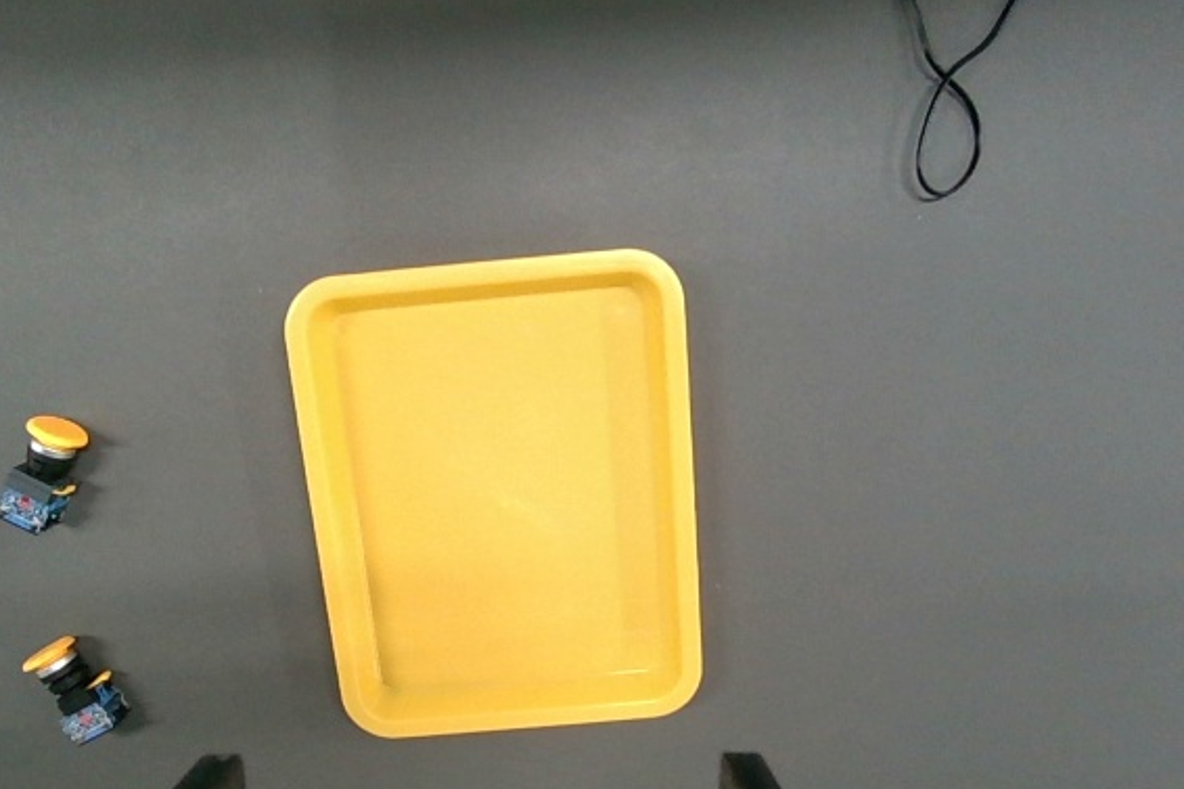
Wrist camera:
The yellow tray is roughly 26 centimetres across.
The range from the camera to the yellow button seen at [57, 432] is 56 centimetres.
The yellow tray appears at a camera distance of 58 centimetres.
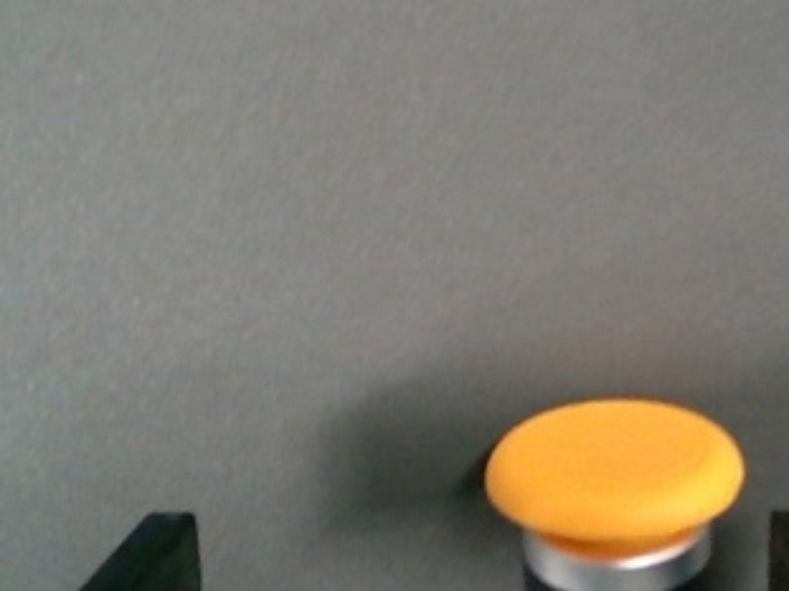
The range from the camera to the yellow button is 15 centimetres.
